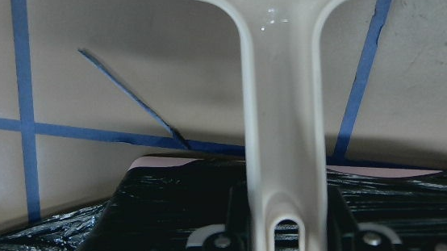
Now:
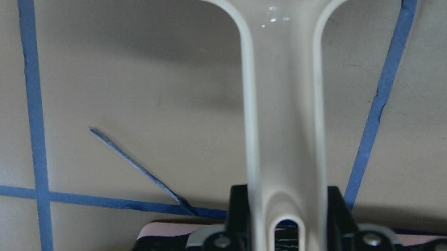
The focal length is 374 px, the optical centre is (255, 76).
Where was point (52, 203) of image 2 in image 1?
[37, 136]
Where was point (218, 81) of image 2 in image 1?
out of view
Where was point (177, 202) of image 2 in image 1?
[170, 135]
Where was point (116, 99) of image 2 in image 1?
[106, 18]
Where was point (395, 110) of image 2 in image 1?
[394, 32]
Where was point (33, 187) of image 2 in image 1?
[17, 118]
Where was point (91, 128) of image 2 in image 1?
[80, 50]
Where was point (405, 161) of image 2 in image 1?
[403, 88]
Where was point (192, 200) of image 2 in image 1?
[185, 132]
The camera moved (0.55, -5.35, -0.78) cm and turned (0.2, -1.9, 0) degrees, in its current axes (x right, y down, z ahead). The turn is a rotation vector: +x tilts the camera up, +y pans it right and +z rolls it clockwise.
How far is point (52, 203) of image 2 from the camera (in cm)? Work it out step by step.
In image 1: (37, 136)
Lens distortion: small
Without the rotation = (37, 136) rotated by (-0.2, 1.9, 0) degrees = (53, 136)
Disparity in y = 136 - 203 = -67 px
Pixels from centre = 136 - 76 = 60 px
Depth = (focal length · move down - pixels from centre · move ahead) / disparity = (374 · (-5.35) - 60 · (-0.78)) / (-67) = (-2000.9 - (-46.8)) / (-67) = -1954.1 / (-67) = 29.2 cm
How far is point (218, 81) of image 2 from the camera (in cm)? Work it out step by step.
In image 1: out of view, so can't triangulate
Estimated depth ≈ 25.3 cm
